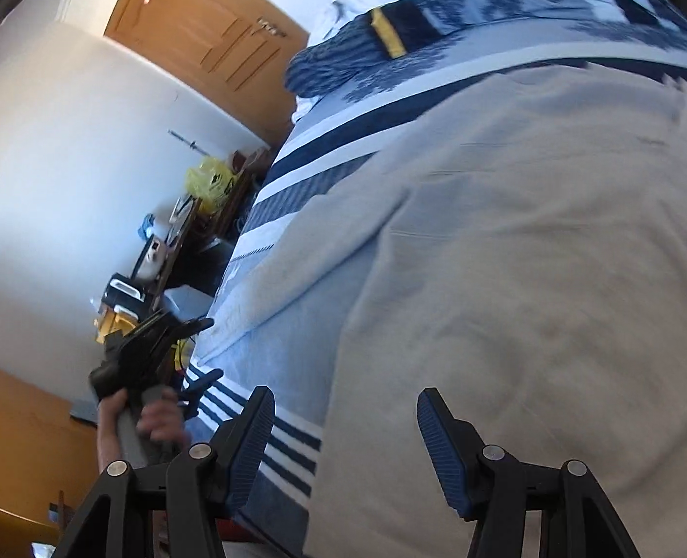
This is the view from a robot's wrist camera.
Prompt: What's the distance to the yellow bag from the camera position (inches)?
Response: 55.4 inches.

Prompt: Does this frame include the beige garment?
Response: Yes.

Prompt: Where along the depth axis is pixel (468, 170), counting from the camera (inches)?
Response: 12.5 inches.

